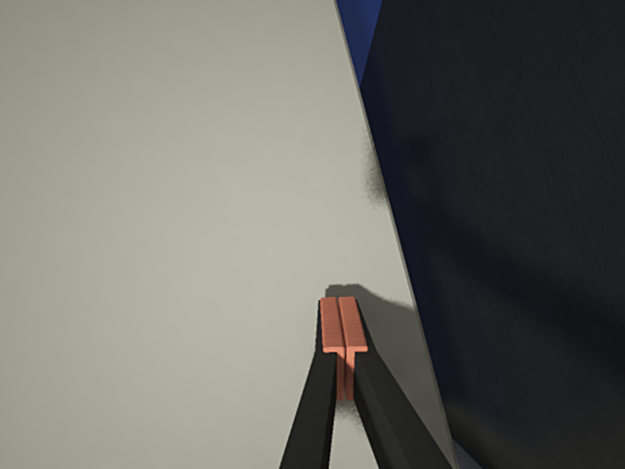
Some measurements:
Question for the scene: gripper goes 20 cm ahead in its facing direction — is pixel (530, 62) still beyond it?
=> yes
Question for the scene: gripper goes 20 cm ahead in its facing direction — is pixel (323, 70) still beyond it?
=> no
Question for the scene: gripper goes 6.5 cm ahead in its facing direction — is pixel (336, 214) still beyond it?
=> no
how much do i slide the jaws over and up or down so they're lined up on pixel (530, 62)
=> right: 24.9 cm and up: 13.7 cm
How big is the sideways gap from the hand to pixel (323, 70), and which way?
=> left: 0.4 cm
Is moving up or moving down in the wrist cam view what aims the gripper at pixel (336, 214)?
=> up
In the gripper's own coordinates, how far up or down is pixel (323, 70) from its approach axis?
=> up: 10.1 cm
